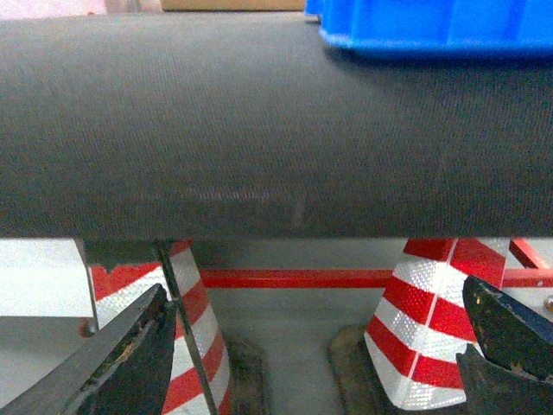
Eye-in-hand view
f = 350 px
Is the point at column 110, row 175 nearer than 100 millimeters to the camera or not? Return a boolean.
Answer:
false
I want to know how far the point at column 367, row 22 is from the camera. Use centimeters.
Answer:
13.0 centimeters.
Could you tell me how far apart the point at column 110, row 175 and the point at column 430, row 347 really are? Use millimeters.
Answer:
Looks like 646 millimeters.
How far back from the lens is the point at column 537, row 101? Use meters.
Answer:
It's 0.133 meters away.
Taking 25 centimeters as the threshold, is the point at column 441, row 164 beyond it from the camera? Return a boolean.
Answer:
false
